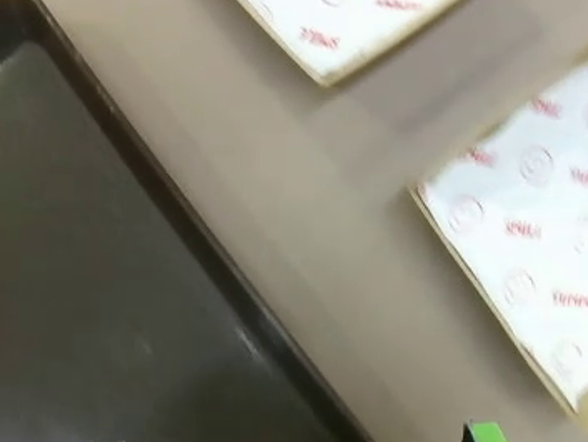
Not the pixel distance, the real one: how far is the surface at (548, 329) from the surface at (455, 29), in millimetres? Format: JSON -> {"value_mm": 155}
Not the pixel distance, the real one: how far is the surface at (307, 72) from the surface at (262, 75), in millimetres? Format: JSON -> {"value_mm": 24}
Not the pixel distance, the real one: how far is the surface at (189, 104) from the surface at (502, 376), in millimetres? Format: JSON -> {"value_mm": 205}
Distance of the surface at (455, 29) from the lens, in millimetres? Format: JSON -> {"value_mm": 287}
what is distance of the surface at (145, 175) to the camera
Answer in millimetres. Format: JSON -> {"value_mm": 291}
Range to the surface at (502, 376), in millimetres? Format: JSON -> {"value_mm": 277}
